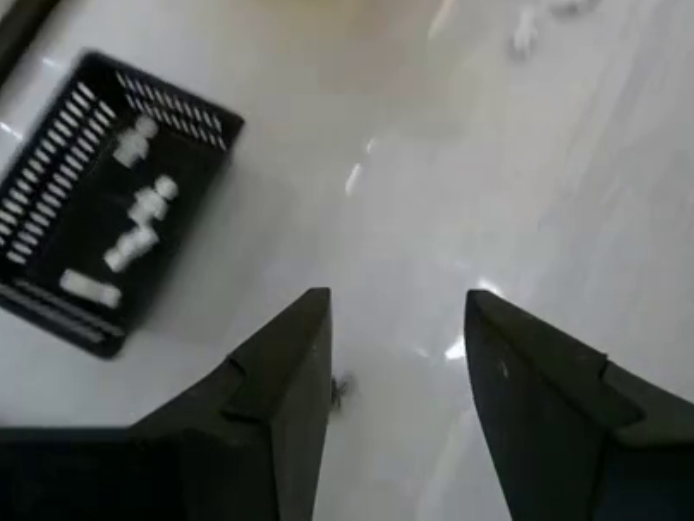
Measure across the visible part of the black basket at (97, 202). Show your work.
Actual size ≈ 15.4 cm
Edges: (27, 320), (159, 79)
Size in the image = √((159 − 27)² + (320 − 79)²) = 275 px
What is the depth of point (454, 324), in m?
0.352
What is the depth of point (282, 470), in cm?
6.3
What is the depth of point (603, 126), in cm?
38.3
